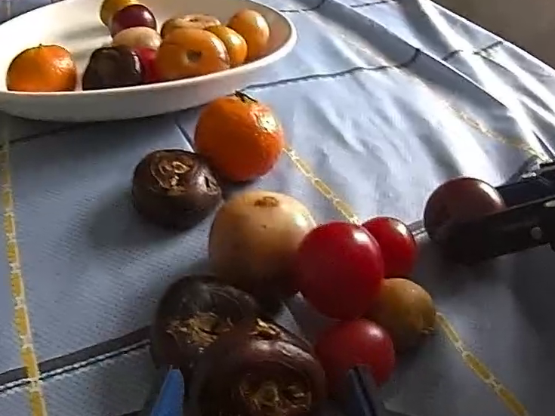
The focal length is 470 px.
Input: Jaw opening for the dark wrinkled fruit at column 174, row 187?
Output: 4.1 cm.
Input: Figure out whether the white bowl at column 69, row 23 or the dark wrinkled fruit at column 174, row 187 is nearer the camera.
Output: The dark wrinkled fruit.
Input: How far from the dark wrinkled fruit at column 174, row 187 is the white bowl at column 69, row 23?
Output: 29.3 cm.
